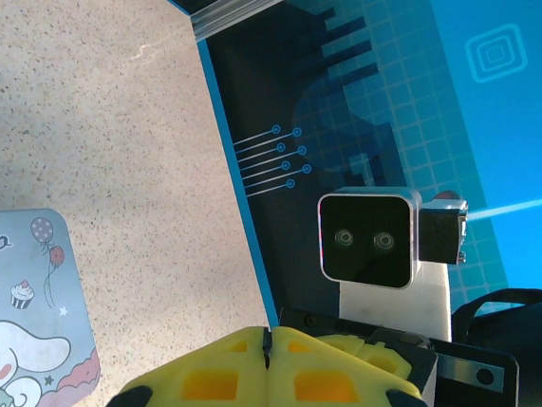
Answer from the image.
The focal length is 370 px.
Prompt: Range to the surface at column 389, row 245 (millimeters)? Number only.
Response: 159

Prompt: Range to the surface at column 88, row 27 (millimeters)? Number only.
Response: 442

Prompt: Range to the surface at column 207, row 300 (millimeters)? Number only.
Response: 523

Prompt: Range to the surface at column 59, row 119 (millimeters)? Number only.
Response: 367

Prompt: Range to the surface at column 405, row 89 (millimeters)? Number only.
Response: 647

